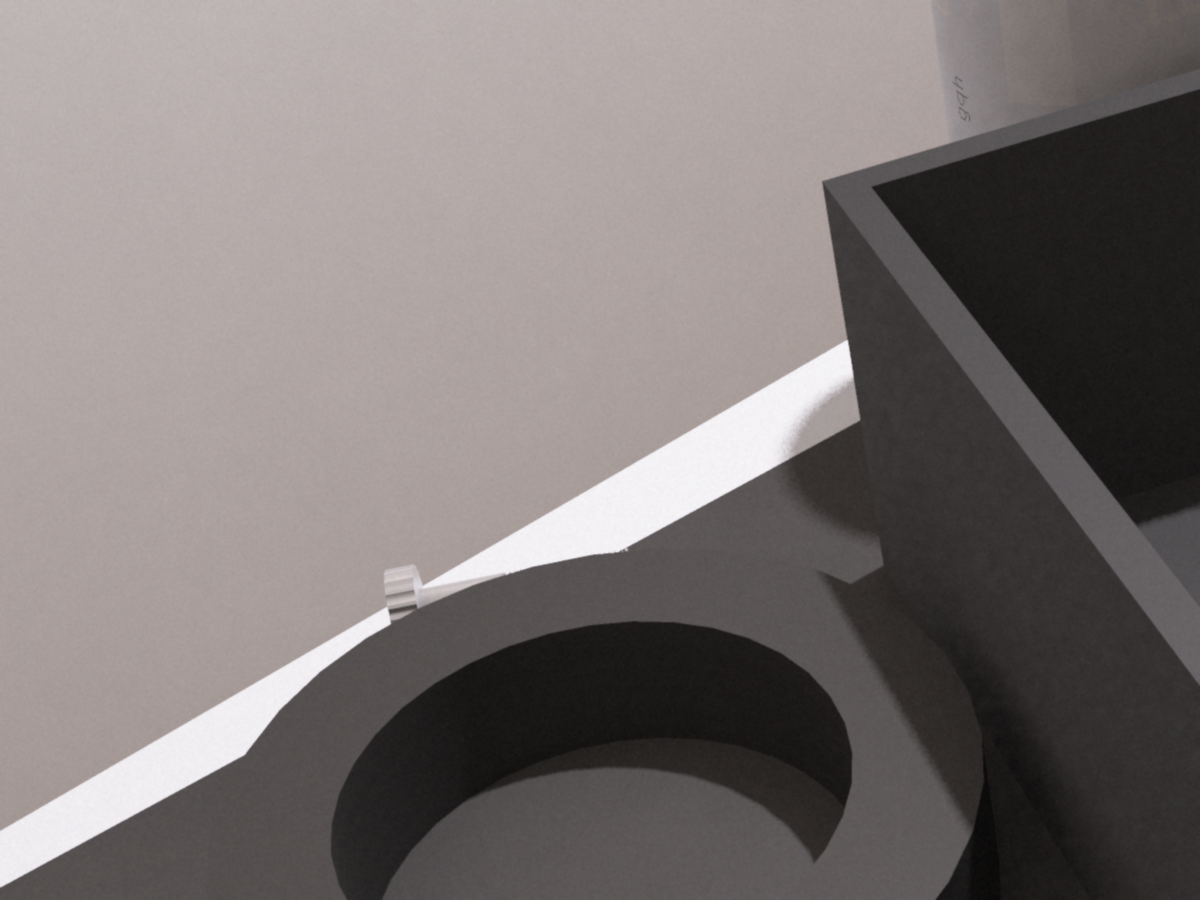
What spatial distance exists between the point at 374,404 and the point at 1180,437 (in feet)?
1.60

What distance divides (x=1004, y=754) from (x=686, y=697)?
0.05 metres

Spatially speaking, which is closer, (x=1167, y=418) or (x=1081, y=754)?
(x=1081, y=754)

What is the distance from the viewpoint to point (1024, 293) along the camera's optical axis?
420mm

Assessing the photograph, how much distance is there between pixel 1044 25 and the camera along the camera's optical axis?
42.1 cm

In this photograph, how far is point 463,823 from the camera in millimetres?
415

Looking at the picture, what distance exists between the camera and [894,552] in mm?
437

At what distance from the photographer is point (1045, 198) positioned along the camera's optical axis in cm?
41.2

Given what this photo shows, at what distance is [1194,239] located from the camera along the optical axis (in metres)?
0.42

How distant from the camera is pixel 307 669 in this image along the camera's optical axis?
45.7 centimetres

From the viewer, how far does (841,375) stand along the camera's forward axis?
1.643 feet

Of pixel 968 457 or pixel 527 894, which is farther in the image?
pixel 527 894

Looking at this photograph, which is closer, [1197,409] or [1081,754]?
[1081,754]

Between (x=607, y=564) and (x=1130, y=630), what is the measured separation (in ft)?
0.40

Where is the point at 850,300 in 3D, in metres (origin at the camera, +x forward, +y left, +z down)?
(0.413, -0.039, -0.023)

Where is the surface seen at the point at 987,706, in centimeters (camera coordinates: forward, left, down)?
(40.4, -5.9, 3.9)

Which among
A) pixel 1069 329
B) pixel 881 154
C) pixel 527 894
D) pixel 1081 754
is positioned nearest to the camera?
pixel 1081 754

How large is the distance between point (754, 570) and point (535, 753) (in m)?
0.05

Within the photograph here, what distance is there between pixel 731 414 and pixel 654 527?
36 mm

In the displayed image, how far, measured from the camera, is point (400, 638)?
16.43 inches

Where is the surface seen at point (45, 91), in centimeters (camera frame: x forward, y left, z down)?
(78.3, 16.4, -10.6)

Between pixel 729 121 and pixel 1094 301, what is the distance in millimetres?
529

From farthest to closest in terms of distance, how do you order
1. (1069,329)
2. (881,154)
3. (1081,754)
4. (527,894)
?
(881,154)
(1069,329)
(527,894)
(1081,754)
